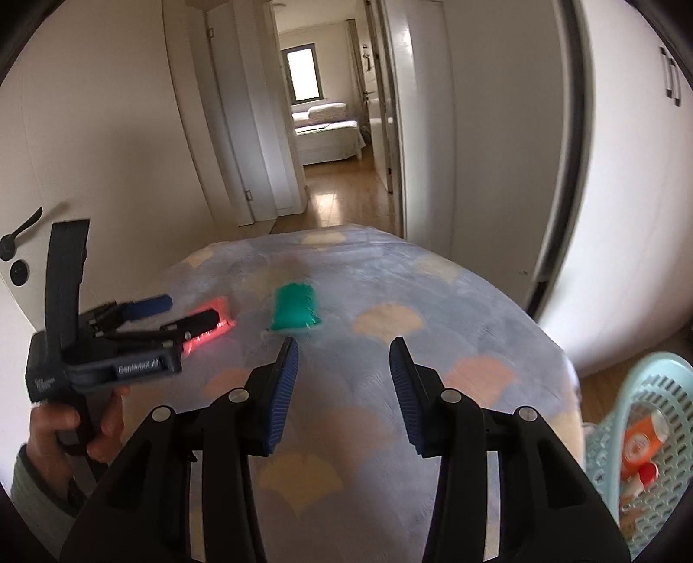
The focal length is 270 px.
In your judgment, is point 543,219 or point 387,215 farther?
point 387,215

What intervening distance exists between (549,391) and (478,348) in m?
0.076

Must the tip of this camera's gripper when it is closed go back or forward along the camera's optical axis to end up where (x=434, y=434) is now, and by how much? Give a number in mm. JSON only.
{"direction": "back", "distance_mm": 65}

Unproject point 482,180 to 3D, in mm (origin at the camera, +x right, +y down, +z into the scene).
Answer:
(370, -273, 625)

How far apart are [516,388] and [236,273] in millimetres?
332

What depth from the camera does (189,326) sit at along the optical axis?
0.183m

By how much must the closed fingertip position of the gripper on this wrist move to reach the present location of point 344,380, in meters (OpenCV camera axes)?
(-0.002, 0.041, 0.072)

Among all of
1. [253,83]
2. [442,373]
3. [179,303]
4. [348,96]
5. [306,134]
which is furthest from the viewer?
[348,96]

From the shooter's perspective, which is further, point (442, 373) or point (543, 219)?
point (543, 219)

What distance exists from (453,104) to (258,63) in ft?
5.680

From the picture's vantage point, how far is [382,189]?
8.223ft

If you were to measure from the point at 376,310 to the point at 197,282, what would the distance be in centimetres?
24.8

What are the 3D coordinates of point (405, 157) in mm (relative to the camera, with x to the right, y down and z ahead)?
(202, -421, 830)

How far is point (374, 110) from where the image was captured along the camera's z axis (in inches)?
89.40

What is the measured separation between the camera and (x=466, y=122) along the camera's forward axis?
0.634 m

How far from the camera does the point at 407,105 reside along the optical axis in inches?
28.10

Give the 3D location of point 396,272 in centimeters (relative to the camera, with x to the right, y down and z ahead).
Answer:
(5.5, -1.0, 28.4)

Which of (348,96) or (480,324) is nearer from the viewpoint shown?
(480,324)

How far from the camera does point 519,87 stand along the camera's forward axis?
0.318 meters

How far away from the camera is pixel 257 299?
0.936ft

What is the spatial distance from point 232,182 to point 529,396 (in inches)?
99.34

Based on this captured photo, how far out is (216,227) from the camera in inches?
43.08

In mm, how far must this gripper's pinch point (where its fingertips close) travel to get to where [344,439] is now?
82

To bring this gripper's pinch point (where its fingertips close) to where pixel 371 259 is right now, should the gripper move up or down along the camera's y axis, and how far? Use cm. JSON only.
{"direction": "up", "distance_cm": 6.1}

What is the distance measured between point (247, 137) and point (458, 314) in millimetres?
2287

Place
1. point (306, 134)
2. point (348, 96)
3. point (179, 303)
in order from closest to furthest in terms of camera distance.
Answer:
point (179, 303), point (306, 134), point (348, 96)

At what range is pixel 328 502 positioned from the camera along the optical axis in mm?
131
